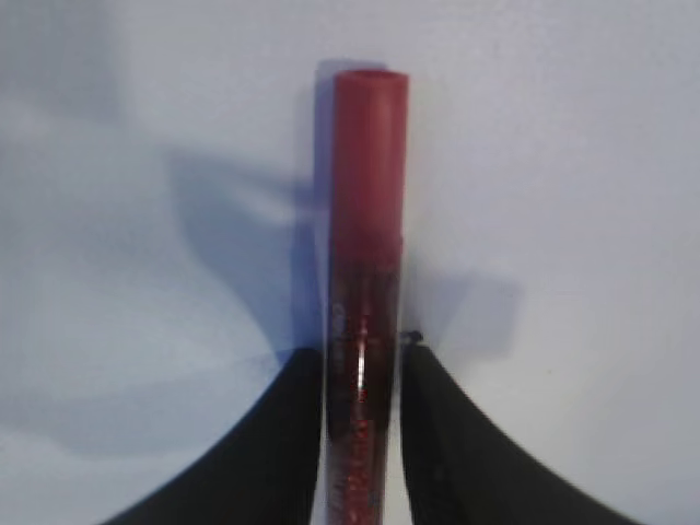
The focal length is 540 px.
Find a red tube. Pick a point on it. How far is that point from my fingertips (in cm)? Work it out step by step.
Where the fingertips would meet: at (360, 386), depth ≈ 12.0 cm
Red tube: at (370, 97), depth ≈ 8.1 cm
Forward = object depth − fingertip depth = 8.1 − 12.0 = -3.9 cm
Right of the fingertips ≈ 0.1 cm
Down from the fingertips ≈ -5.4 cm
Straight-line distance = √(forward² + right² + down²) = √((-3.9)² + 0.1² + (-5.4)²) = 6.7 cm
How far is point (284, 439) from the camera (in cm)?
8.2
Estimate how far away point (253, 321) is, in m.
0.107
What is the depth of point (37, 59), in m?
0.083
